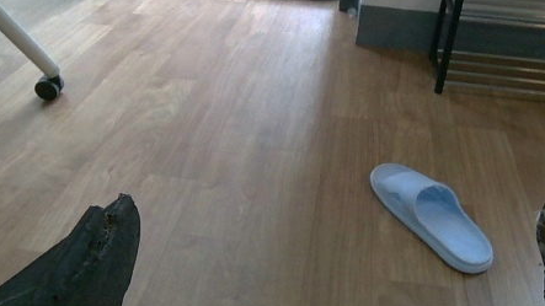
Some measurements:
**If the robot picked up the pale blue-white slide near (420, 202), would it need to carry it left or right to reach the small caster wheel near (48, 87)?
A: right B: left**
B

**Considering only the image's vertical axis, to reach the small caster wheel, which way does the pale blue-white slide need to move?
A: down B: up**
B

